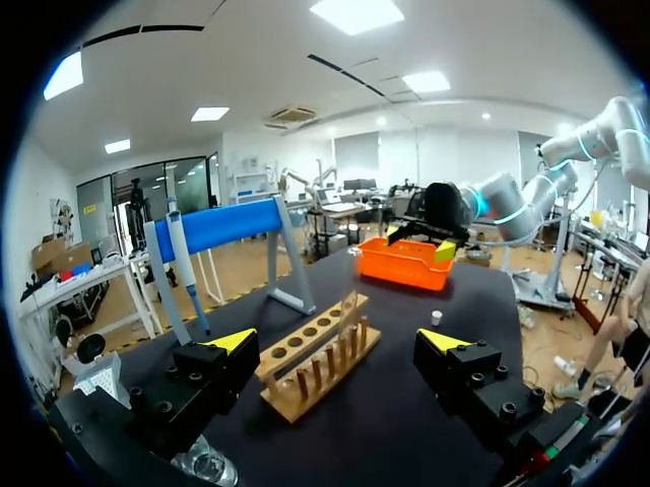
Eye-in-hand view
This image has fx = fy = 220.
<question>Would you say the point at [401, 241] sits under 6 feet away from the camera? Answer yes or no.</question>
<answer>Yes</answer>
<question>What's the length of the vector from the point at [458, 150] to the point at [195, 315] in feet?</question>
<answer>Approximately 18.7 feet</answer>
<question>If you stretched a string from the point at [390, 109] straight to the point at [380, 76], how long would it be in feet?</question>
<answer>Approximately 4.1 feet</answer>
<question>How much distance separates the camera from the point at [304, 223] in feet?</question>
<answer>Approximately 18.0 feet</answer>
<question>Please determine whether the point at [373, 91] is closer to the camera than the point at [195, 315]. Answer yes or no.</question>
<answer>No</answer>
